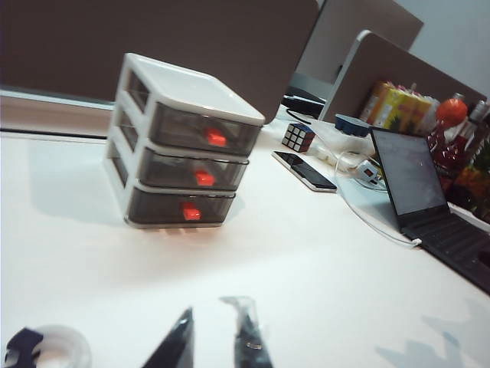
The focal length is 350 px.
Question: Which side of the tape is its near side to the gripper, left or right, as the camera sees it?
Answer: Right.

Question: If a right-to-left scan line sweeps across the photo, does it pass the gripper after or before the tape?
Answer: Before.

